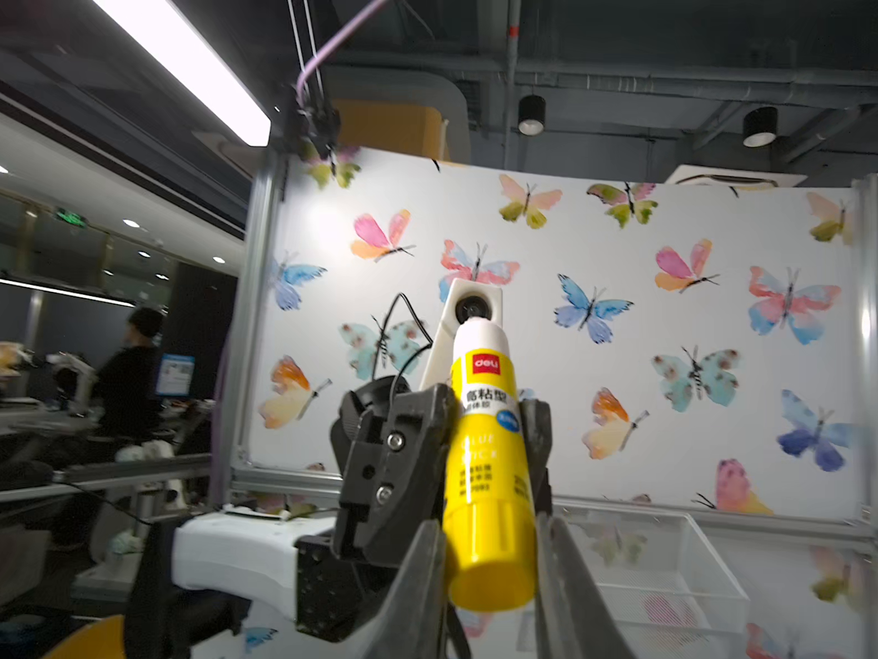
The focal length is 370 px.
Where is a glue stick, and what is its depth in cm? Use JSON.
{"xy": [488, 520], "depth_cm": 8.7}
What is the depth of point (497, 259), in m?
0.686
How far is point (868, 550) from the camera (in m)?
0.586
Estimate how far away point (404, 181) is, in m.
0.687
